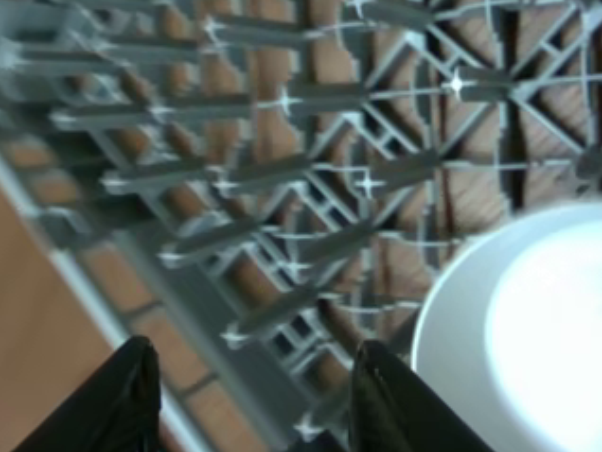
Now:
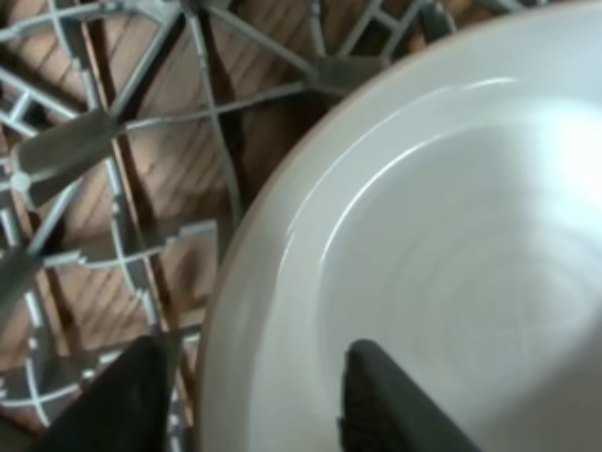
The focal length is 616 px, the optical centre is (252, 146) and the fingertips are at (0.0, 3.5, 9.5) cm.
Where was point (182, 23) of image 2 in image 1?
[495, 105]
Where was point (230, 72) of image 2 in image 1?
[529, 139]
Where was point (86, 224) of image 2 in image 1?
[410, 217]
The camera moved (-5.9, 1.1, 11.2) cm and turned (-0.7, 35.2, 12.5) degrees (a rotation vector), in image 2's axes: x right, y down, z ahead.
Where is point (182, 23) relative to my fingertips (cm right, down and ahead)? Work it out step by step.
In image 1: (495, 105)
Lens distortion: small
With the camera's turn undone = (495, 105) rotated by (0.7, -35.2, -12.5) degrees = (90, 91)
Disparity in x = 90 - 182 = -92 px
Pixels from centre = 90 - 252 = -162 px
Depth = (focal length * move right - pixels from centre * move ahead) / disparity = (616 * (-5.9) - (-162) * 11.2) / (-92) = (-3634.4 - (-1814.4)) / (-92) = -1820 / (-92) = 19.8 cm
Right of the camera = (x - centre x) * depth / focal length = (182 - 252) * 19.8 / 616 = -2.2 cm
Down from the camera = (y - centre y) * depth / focal length = (23 - 146) * 19.8 / 616 = -4.0 cm
Offset = (right, down, depth) - fingertips = (-2.2, -4.0, 19.8) - (0.0, 3.5, 9.5) = (-2.2, -7.5, 10.3) cm
Would the fingertips close on that exact spot? no
